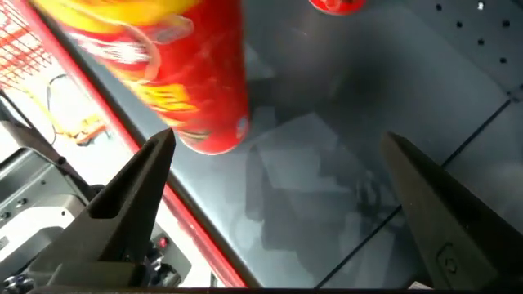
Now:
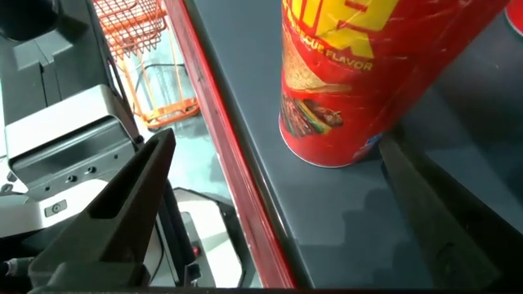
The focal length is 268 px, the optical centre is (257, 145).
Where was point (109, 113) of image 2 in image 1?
[20, 145]
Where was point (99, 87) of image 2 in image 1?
[1, 124]
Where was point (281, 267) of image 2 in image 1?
[188, 218]
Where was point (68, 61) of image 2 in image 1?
out of view
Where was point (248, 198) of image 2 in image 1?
hidden
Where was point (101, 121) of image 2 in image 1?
[15, 155]
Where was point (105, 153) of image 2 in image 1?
[31, 182]
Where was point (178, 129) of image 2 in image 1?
[109, 136]
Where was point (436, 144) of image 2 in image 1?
[276, 101]
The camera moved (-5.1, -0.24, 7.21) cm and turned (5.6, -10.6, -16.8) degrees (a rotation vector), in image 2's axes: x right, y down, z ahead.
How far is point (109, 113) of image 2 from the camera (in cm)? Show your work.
Match in image 1: (20, 145)
Lens distortion: small
Without the rotation = (20, 145) rotated by (-5.6, 10.6, 16.8) degrees = (102, 116)
Shift in x = 102 - 109 = -7 px, too small to triangulate
Estimated depth: about 32.9 cm
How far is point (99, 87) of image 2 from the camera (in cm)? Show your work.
Match in image 1: (1, 124)
Lens distortion: small
Without the rotation = (1, 124) rotated by (-5.6, 10.6, 16.8) degrees = (95, 95)
Shift in y = 95 - 87 = 8 px, too small to triangulate
Estimated depth: about 34.4 cm
